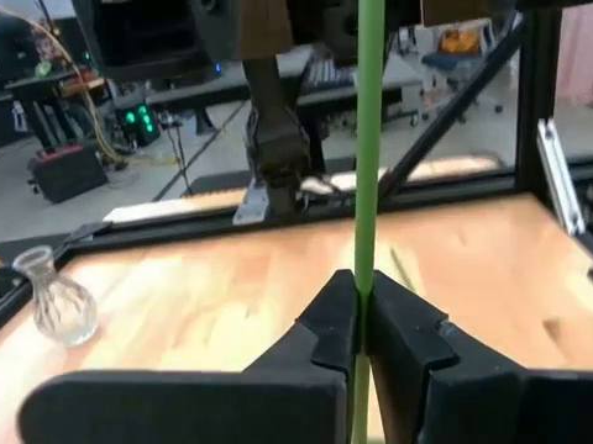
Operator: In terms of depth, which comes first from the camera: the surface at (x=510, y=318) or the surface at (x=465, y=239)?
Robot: The surface at (x=510, y=318).
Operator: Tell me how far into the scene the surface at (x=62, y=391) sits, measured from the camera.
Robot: 1.4 inches.
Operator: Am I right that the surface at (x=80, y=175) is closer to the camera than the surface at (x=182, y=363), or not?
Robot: No.
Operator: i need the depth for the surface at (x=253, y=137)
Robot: 21.8 inches.
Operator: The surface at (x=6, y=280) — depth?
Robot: 24.1 inches.
